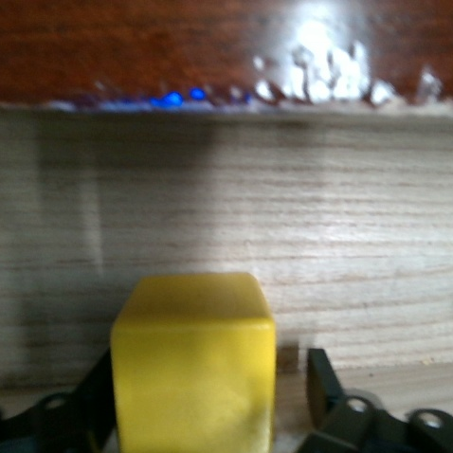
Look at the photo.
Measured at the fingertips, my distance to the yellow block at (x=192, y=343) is 0.061 meters.
